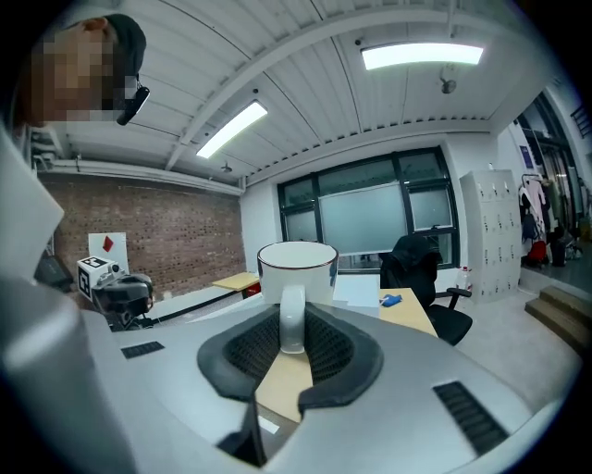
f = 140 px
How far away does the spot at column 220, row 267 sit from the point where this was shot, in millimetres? Approx. 3061 millimetres.
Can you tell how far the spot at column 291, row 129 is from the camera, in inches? Approx. 75.7 inches.
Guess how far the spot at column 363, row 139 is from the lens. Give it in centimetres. Approx. 203.3 centimetres.
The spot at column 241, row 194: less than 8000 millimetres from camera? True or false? True.
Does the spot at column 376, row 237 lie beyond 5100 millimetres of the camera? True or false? False.
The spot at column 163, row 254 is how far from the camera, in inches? Approx. 79.2 inches.
